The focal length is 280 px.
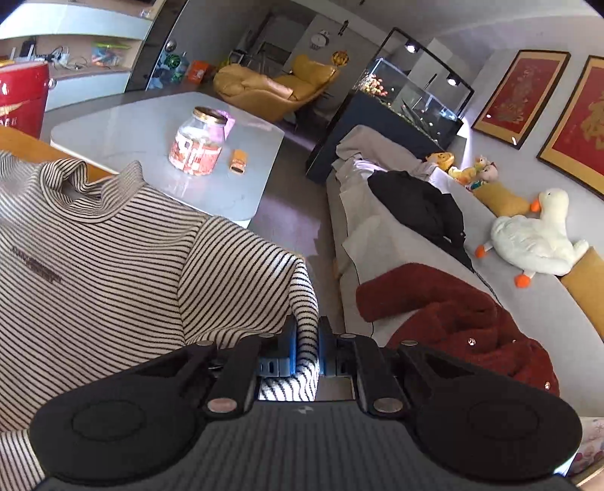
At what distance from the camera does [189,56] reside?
3.036 m

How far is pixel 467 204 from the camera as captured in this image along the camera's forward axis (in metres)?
1.519

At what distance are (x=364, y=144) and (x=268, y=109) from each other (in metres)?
0.792

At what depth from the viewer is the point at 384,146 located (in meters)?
2.036

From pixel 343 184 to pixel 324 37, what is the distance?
4.842 metres

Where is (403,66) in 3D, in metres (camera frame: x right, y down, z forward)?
(1.397, -2.720, 3.214)

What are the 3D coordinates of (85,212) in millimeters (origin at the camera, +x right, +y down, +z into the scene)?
(-185, -37, 181)

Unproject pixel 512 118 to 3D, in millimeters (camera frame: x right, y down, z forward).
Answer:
(1575, -1048, 1534)

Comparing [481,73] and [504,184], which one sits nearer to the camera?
[504,184]

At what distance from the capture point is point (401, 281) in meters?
0.744

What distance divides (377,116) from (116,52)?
2378 millimetres

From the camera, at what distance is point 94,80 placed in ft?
4.560

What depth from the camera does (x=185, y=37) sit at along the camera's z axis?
258.0cm

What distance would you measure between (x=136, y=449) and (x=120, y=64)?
2.949 metres

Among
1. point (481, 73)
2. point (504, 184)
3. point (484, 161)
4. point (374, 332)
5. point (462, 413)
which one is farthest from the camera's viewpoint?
point (481, 73)

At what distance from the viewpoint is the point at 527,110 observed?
1.382 meters

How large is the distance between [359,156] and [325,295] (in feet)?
3.567

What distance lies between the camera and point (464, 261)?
1.148m

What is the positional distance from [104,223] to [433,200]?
1.257 metres

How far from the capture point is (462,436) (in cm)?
4.2

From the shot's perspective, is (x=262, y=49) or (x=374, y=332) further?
(x=262, y=49)

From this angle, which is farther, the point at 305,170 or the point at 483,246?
the point at 305,170

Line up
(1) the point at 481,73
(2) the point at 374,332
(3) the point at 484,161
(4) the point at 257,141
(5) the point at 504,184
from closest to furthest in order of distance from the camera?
(2) the point at 374,332
(4) the point at 257,141
(5) the point at 504,184
(3) the point at 484,161
(1) the point at 481,73
